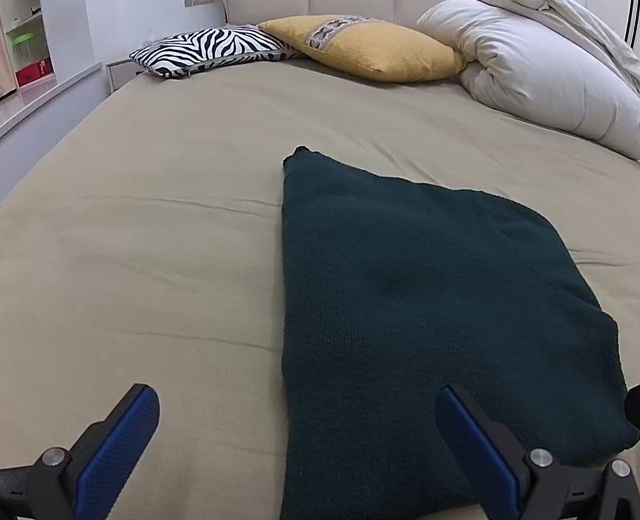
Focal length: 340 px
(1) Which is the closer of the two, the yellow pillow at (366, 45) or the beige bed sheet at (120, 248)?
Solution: The beige bed sheet
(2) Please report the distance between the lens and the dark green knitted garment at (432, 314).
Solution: ~182 mm
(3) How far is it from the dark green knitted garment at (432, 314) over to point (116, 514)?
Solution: ~202 mm
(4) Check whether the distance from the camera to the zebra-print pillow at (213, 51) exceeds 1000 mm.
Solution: No
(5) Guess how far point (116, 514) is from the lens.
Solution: ~107 mm
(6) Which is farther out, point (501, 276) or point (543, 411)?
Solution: Point (501, 276)
